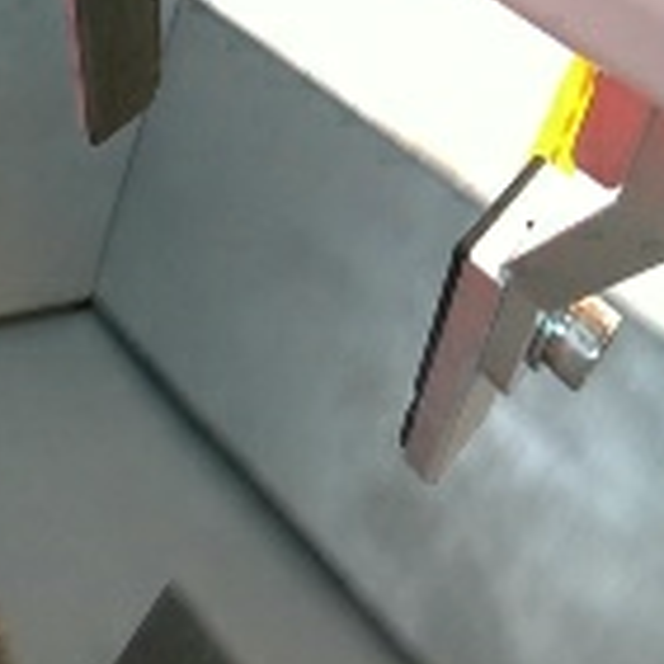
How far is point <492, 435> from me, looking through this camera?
17.1 inches

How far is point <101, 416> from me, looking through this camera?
17.0 inches

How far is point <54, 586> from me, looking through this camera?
12.9 inches

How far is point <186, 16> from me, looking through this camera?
23.2 inches

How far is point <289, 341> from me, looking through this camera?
18.5 inches

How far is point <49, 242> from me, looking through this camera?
18.7 inches

